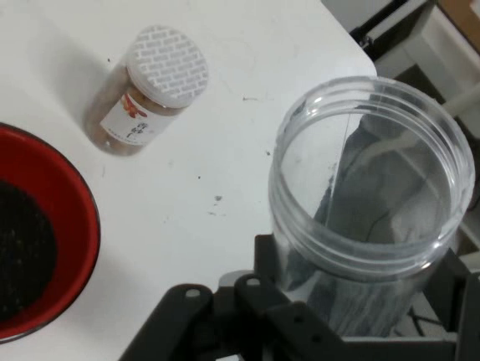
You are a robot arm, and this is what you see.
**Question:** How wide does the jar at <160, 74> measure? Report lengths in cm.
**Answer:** About 6.2 cm across.

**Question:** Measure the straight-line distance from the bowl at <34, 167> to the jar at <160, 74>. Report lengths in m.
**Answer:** Approximately 0.118 m.

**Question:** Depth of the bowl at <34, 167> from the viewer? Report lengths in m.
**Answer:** About 0.385 m.

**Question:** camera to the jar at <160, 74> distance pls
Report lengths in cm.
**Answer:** 38.9 cm from the camera.

